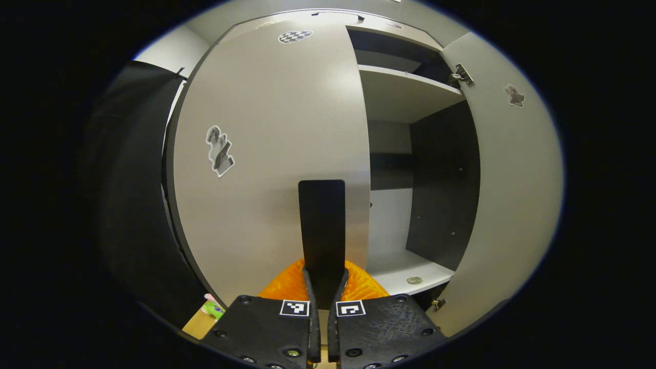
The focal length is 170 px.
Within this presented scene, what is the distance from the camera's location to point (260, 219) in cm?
14.9

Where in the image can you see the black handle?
[322, 225]

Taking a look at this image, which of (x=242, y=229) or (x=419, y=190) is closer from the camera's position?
(x=242, y=229)

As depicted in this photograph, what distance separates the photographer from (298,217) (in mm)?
151

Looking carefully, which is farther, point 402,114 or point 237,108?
point 402,114

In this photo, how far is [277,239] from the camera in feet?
0.50

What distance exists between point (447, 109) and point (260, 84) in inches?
8.07

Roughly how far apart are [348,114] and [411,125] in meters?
0.13

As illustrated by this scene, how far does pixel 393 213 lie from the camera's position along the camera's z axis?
0.759 feet

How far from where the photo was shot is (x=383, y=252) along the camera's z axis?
9.28 inches

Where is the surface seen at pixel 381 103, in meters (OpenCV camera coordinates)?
(0.057, -0.100, 0.146)

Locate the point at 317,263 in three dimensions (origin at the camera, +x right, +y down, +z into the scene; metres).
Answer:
(-0.007, 0.061, 0.105)

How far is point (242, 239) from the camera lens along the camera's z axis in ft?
0.49

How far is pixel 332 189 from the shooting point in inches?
3.99

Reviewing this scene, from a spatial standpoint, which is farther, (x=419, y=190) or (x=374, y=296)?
(x=419, y=190)

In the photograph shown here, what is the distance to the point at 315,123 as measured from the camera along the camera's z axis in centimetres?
14.1

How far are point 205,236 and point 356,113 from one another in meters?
0.23

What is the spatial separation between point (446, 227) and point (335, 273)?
0.14m
